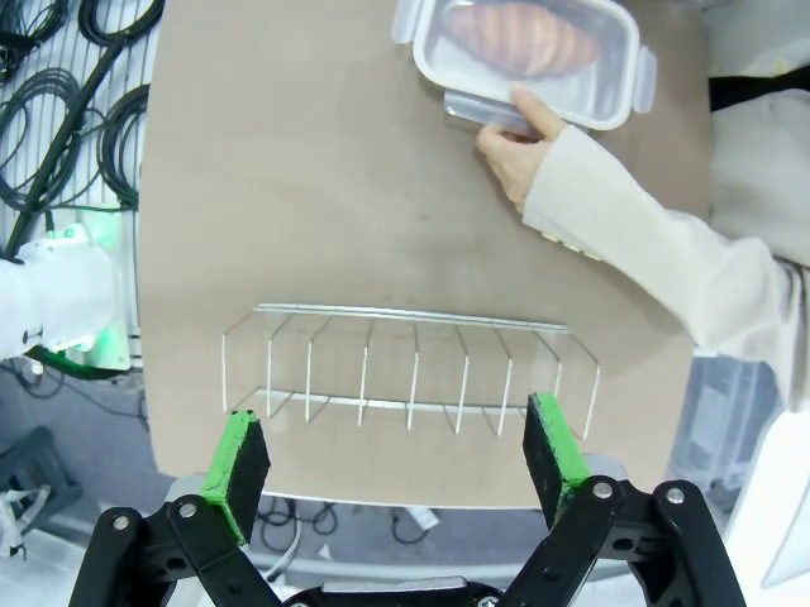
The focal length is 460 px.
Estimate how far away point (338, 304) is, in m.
0.428
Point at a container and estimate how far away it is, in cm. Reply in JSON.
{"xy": [598, 94], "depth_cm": 39.0}
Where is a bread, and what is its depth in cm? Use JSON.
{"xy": [522, 38], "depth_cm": 35.5}
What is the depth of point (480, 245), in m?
0.418
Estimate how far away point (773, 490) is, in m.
0.491
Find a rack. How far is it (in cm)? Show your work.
Pixel: (305, 357)
Edge pixels: (405, 425), (414, 311)
Apparent size = √((414 − 405)² + (425 − 311)²) = 114 px
True size ≈ 11.2 cm
Distance from the camera = focal length × true size ÷ apparent size = 460 × 11.2 ÷ 114 = 45.2 cm
